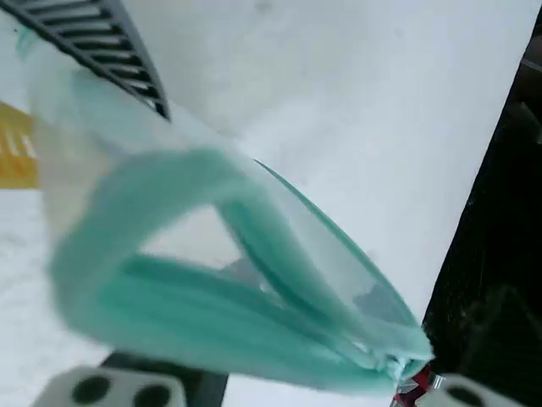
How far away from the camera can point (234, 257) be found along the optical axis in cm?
32.1

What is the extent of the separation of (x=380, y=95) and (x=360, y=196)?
95mm

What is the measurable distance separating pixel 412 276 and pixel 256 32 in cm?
31.0

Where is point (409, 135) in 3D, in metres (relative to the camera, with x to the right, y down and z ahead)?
(0.127, -0.068, 0.377)

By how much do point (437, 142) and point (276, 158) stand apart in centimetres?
18.6

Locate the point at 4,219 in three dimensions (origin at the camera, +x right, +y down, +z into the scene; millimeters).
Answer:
(-170, 9, 236)

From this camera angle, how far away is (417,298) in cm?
45.0

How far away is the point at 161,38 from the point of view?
0.821ft

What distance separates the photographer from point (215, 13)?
0.261 metres

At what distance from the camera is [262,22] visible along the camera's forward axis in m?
0.279

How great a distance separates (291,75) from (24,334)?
0.271 meters

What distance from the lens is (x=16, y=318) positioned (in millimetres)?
260

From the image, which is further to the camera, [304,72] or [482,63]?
[482,63]

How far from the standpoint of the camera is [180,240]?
29.4 cm

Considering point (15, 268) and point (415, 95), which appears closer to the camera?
point (15, 268)

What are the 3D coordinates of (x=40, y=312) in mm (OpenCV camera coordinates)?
(-167, 75, 266)

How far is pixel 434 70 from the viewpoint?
36.8 cm

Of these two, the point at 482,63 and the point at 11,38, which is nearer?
the point at 11,38

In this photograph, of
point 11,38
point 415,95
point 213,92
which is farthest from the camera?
point 415,95

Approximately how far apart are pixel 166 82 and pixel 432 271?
0.356m

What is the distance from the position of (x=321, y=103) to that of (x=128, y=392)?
282 millimetres

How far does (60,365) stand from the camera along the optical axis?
282 millimetres

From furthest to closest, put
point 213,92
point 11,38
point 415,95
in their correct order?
point 415,95 → point 213,92 → point 11,38
